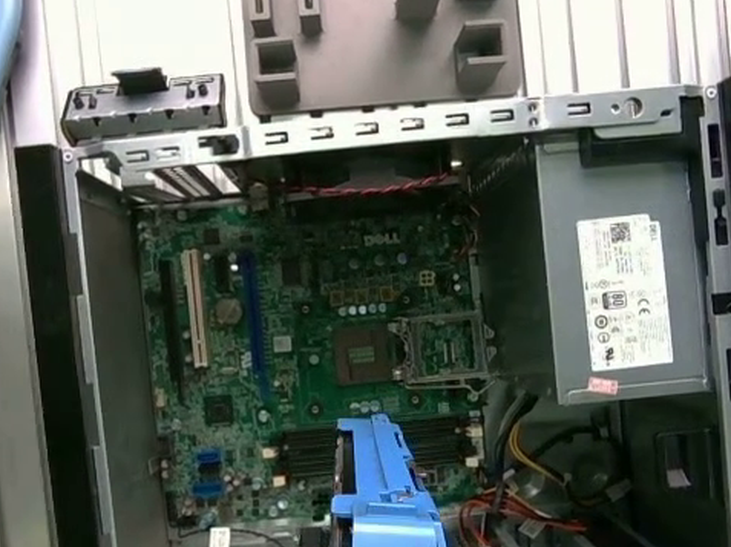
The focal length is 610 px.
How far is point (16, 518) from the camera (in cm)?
47.6
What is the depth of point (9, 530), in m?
0.48
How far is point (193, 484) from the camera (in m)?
0.45
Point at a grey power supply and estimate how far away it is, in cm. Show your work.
Pixel: (626, 284)
Edge pixels: (585, 167), (603, 397)
Apparent span = √((603 − 585)² + (397 − 167)²) = 231 px
True span ≈ 11.8 cm
Distance from the camera = focal length × true span ÷ apparent span = 610 × 11.8 ÷ 231 = 31.2 cm
